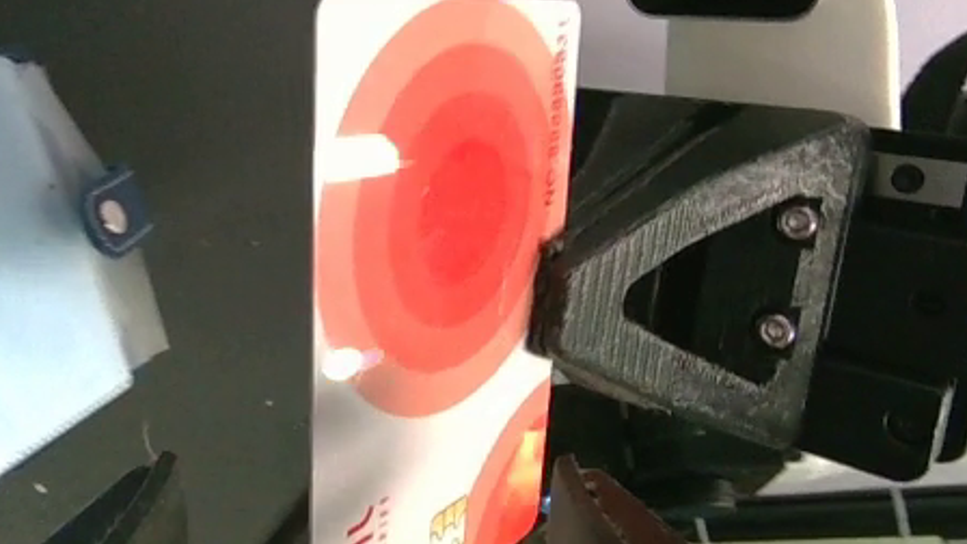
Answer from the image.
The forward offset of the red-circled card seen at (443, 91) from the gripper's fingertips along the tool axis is 1.0 in.
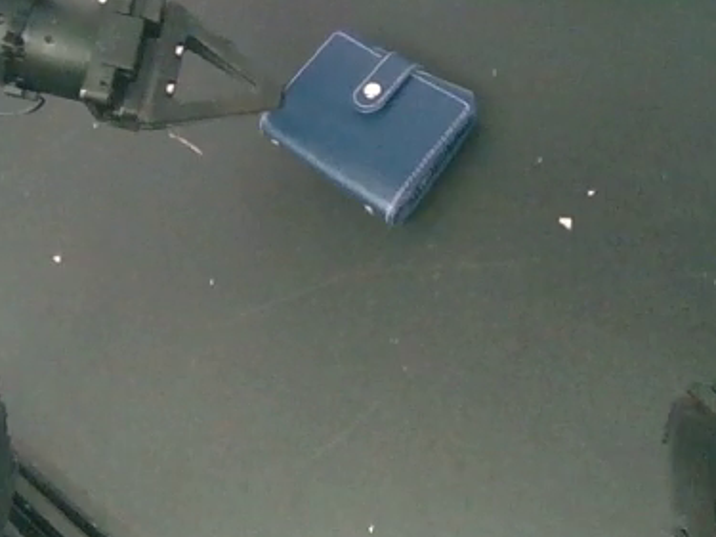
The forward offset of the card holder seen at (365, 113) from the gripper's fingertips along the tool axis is 11.8 in.
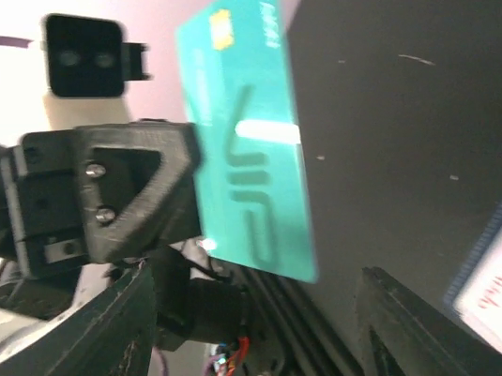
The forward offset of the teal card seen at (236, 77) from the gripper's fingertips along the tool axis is 1.6 in.
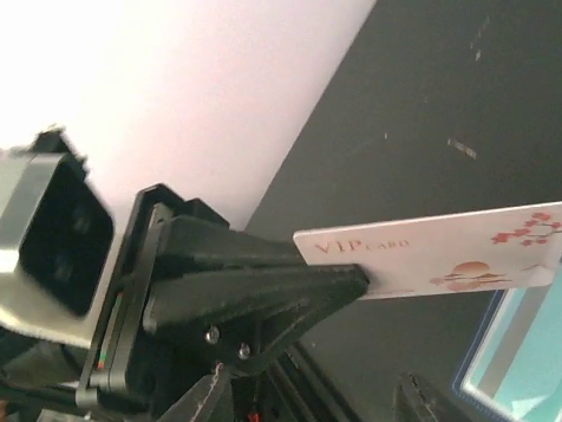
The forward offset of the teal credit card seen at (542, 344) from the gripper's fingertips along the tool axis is 5.4 in.
